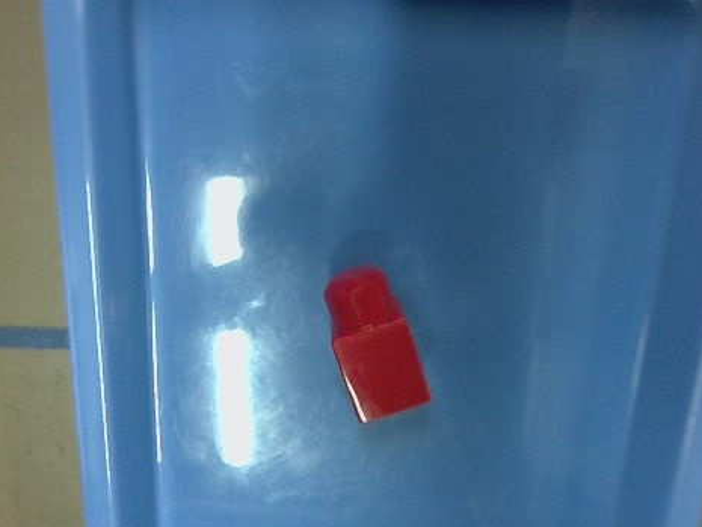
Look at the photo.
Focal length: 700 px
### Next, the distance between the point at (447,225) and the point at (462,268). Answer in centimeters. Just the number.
2.0

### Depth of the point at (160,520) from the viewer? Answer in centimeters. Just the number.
33.4

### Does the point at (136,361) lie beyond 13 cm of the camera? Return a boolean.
True

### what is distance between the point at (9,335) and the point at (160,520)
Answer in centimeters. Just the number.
11.4

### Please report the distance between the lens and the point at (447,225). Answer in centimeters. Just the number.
30.6

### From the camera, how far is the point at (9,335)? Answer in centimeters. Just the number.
32.6

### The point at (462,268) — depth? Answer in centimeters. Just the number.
31.1

